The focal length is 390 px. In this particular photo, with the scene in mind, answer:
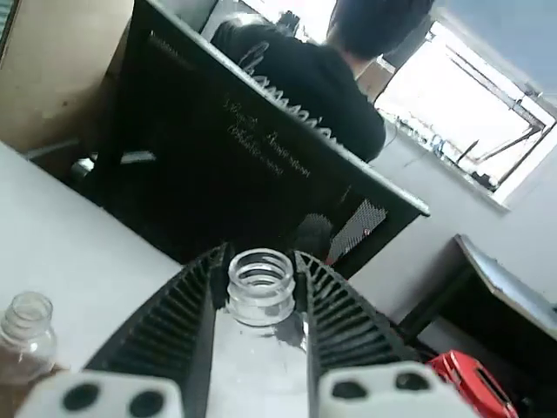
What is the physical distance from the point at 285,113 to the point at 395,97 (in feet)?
5.688

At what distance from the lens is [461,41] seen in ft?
6.123

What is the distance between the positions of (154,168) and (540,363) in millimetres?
2464

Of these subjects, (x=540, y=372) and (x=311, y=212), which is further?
(x=540, y=372)

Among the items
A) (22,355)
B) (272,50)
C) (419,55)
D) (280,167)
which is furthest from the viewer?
(419,55)

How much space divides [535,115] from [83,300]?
2210 mm

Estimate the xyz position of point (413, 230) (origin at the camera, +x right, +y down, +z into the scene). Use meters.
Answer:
(0.721, 0.119, 2.242)

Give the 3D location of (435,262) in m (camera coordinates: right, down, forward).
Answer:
(0.861, 0.308, 2.287)

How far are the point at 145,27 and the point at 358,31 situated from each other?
40.6 centimetres

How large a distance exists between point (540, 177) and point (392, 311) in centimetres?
111.1

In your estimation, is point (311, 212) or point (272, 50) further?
point (272, 50)

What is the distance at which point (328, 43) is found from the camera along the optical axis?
30.20 inches

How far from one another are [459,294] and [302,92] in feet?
6.005

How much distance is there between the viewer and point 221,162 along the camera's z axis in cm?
55.6

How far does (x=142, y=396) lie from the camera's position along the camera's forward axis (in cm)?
7.1

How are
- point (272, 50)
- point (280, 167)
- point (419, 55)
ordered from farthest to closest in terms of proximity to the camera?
point (419, 55) → point (272, 50) → point (280, 167)

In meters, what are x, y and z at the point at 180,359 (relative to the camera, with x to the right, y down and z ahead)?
(-0.024, 0.033, 0.087)

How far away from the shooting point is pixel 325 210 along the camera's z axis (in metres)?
0.539

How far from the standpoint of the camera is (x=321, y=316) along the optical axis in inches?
4.06

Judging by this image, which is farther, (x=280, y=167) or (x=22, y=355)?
(x=280, y=167)

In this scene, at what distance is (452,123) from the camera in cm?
205.3

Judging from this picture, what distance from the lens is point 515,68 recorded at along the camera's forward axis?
6.066 feet

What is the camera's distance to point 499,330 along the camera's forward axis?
86.19 inches
